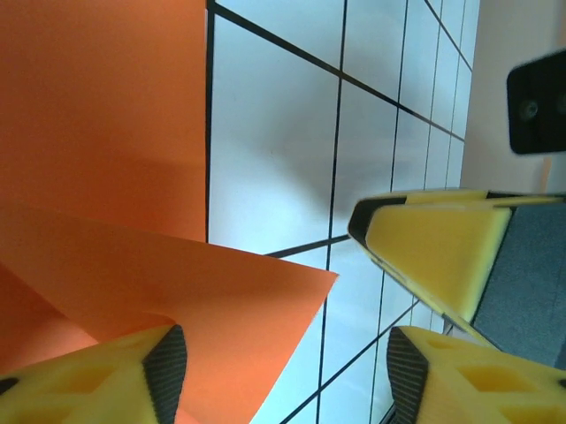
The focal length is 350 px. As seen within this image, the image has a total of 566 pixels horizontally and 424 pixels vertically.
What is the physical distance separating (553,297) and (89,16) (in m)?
0.15

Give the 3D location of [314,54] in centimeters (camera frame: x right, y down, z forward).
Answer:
(1.7, -8.3, 18.1)

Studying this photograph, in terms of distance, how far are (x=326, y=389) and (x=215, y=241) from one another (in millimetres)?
156

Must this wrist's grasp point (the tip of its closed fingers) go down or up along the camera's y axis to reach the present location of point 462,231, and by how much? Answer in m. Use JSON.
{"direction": "up", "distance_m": 0.029}

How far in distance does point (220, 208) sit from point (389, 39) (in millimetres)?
201

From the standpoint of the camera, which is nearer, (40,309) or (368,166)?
(40,309)

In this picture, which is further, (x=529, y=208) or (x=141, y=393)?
(x=529, y=208)

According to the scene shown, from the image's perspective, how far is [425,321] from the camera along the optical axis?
44.7 cm

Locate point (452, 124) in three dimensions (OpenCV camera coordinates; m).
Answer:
(0.217, -0.114, 0.442)

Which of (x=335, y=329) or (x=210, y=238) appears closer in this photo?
(x=210, y=238)

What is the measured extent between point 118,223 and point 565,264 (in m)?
0.14

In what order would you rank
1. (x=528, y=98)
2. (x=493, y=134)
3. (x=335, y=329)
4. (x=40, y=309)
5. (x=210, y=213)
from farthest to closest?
(x=493, y=134) > (x=335, y=329) > (x=528, y=98) > (x=210, y=213) > (x=40, y=309)

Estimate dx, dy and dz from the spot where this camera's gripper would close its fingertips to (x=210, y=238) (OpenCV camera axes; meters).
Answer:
(-0.029, -0.025, 0.046)

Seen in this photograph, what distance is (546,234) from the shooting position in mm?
100

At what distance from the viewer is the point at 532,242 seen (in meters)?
0.10

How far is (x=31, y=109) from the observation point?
0.09 m

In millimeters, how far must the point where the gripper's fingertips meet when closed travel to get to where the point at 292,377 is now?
122

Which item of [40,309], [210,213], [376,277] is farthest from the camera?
[376,277]

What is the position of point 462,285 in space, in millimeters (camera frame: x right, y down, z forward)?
(52, 21, 101)

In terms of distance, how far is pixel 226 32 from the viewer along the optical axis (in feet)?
0.44

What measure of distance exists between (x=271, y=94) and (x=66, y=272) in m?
0.11

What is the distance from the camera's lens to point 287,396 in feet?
0.65

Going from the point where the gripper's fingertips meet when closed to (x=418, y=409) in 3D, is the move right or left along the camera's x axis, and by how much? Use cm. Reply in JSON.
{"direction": "right", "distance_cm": 2.8}

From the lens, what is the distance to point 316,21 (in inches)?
7.07

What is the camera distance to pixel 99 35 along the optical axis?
3.81 inches

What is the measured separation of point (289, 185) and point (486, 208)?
95 mm

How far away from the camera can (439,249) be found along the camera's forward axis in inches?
4.15
